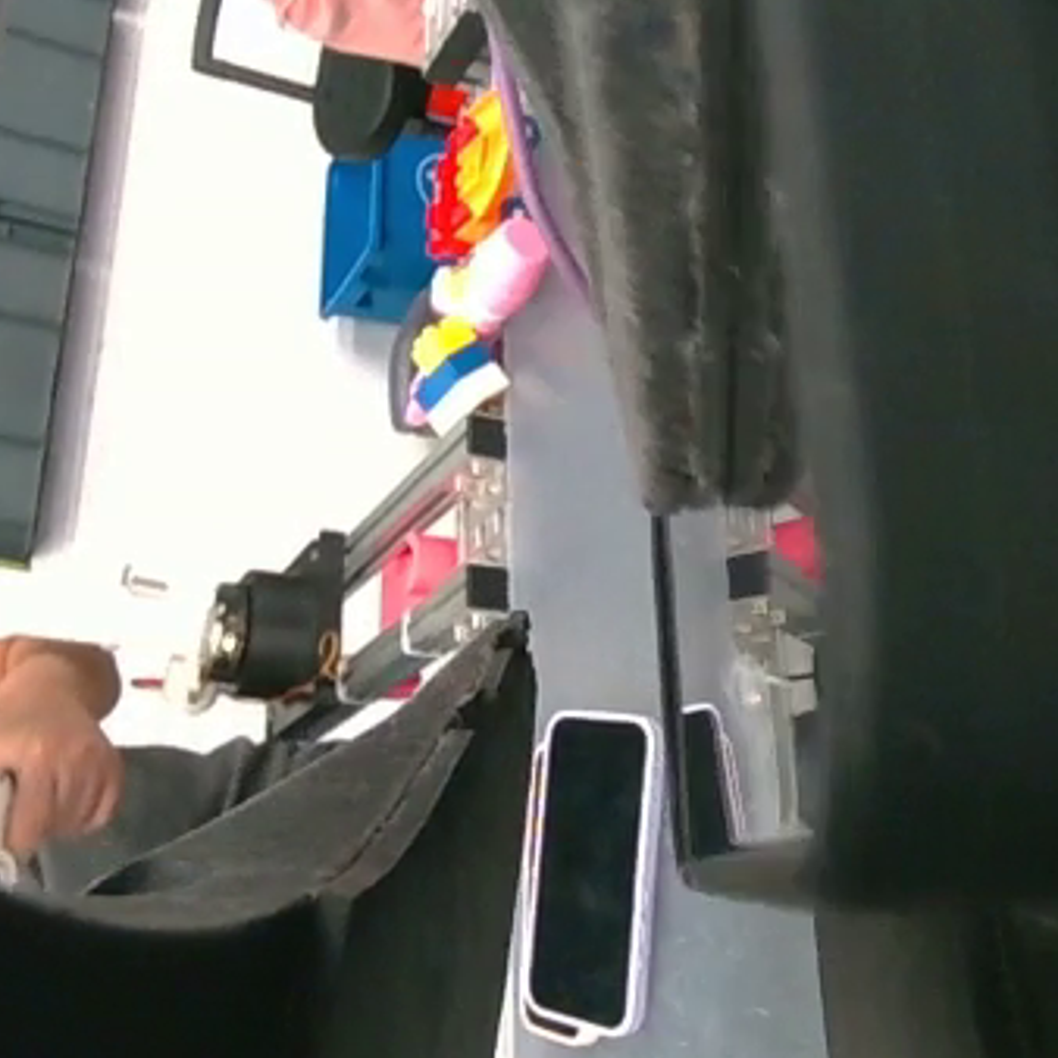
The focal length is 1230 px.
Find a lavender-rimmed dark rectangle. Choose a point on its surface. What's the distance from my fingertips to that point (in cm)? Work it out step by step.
Where the fingertips would meet: at (665, 642), depth ≈ 14.9 cm
Lavender-rimmed dark rectangle: at (590, 878), depth ≈ 61.7 cm
Ahead = object depth - fingertip depth = 61.7 - 14.9 = 46.8 cm
Right of the fingertips ≈ -4.3 cm
Down from the fingertips ≈ 18.1 cm
Total distance = sqrt(ahead^2 + right^2 + down^2) = sqrt(46.8^2 + (-4.3)^2 + 18.1^2) = 50.4 cm
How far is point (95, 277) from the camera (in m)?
2.228
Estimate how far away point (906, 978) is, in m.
0.079
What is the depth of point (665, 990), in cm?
57.6
